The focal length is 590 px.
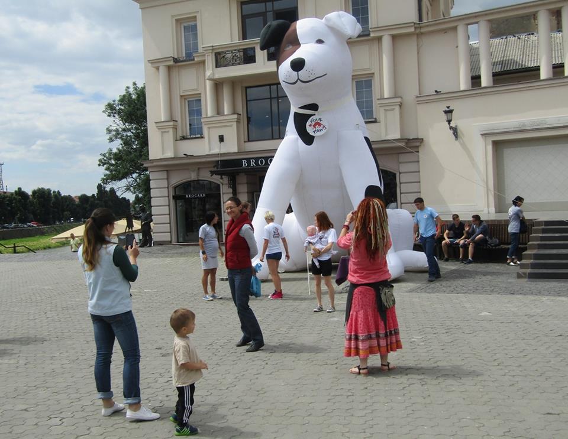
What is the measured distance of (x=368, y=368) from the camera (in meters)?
5.50

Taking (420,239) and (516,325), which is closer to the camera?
(516,325)

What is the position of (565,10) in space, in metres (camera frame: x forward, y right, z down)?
(17.62, 8.38, -6.22)

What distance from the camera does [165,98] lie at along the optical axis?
2289cm

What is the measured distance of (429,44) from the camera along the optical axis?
19594 mm

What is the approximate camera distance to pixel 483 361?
562 centimetres

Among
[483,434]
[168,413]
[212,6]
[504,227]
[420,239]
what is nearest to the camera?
[483,434]

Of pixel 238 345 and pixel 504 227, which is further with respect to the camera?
pixel 504 227

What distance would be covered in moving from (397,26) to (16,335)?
1586 cm

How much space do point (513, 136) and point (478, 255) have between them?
208 inches

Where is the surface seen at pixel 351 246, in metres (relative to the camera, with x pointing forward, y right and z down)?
(5.51, 0.63, 0.25)

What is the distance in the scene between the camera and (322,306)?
894cm

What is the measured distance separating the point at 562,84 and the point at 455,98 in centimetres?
304

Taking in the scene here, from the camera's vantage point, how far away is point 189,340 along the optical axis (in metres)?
4.45

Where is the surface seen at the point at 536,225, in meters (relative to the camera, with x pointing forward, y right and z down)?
(13.11, 5.59, 0.13)

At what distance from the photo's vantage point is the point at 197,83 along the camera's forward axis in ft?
74.2

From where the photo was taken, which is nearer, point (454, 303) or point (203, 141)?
point (454, 303)

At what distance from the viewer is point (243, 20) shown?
72.7ft

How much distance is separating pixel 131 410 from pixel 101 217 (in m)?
1.50

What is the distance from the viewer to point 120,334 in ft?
14.9

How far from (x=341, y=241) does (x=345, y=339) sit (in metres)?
0.91

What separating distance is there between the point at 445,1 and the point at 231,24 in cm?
1020

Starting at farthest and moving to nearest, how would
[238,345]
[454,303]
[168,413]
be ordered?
[454,303] > [238,345] > [168,413]
